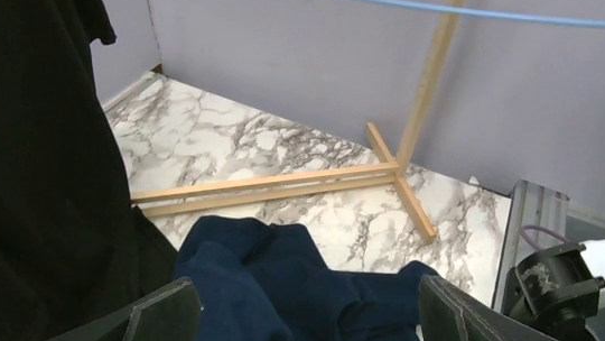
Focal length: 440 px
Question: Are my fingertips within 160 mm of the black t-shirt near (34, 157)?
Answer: No

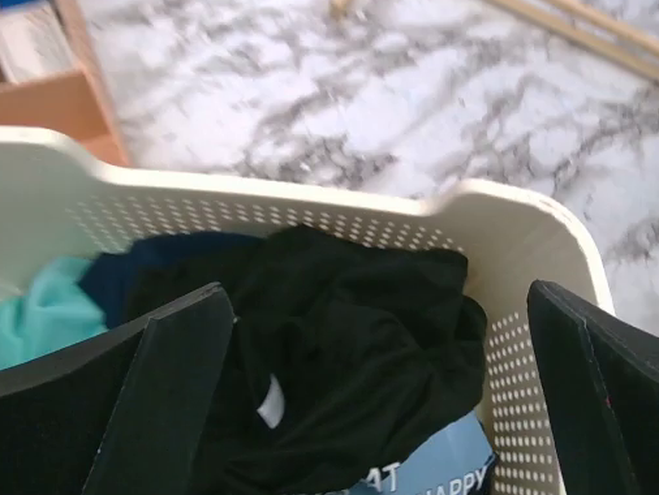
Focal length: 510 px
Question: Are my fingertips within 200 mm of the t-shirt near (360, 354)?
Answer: Yes

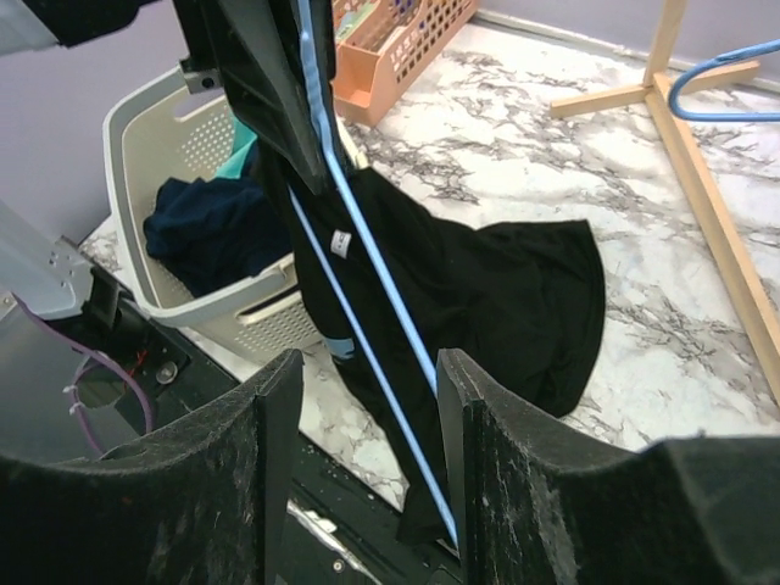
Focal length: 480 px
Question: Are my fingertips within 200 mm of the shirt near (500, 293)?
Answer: No

